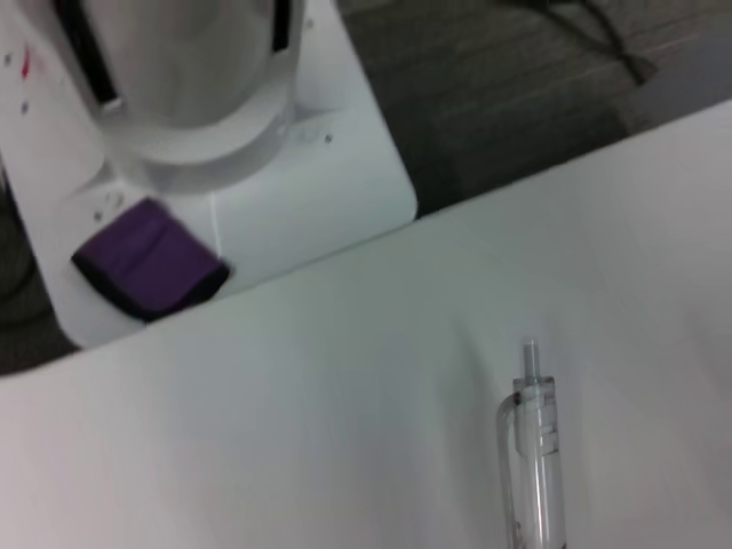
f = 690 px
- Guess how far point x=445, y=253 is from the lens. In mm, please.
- 238 mm
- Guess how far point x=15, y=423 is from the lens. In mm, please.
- 207 mm
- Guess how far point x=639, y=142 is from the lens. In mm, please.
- 259 mm
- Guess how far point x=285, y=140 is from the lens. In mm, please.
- 785 mm
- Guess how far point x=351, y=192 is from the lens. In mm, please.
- 791 mm
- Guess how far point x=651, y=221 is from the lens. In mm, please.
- 253 mm
